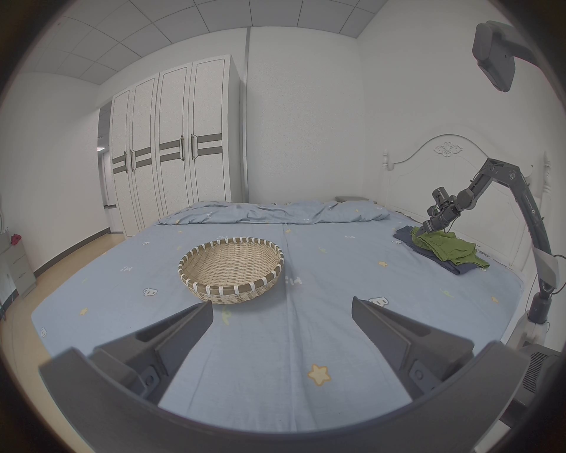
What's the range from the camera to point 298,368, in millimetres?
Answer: 190 mm
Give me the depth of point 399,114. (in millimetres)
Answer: 974 mm
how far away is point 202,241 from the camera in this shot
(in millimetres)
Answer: 655 mm
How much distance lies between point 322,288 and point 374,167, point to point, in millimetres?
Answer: 1764 mm
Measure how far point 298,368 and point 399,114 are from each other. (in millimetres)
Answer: 1805 mm
